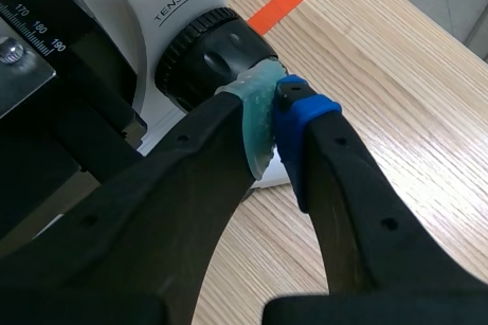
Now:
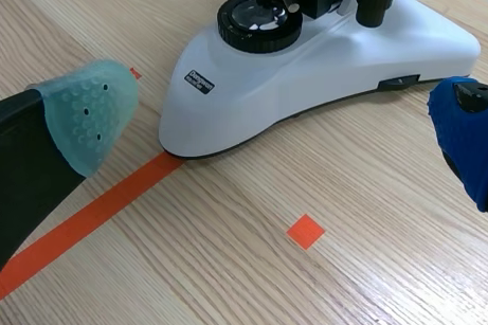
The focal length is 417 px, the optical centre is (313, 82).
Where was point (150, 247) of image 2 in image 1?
out of view
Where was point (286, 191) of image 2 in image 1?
out of view
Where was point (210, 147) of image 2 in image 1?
out of view
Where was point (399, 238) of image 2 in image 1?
out of view
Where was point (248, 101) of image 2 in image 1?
out of view
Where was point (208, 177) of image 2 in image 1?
out of view
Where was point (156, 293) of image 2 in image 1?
out of view
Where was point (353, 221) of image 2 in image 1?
out of view
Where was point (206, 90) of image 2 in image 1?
out of view
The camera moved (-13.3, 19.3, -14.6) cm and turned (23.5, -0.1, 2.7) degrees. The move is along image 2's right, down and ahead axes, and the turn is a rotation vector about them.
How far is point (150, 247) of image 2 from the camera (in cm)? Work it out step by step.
Match in image 1: out of view, so can't triangulate
Estimated depth ≈ 27.0 cm
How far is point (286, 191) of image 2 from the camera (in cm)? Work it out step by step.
Match in image 1: out of view, so can't triangulate
Estimated depth ≈ 30.9 cm
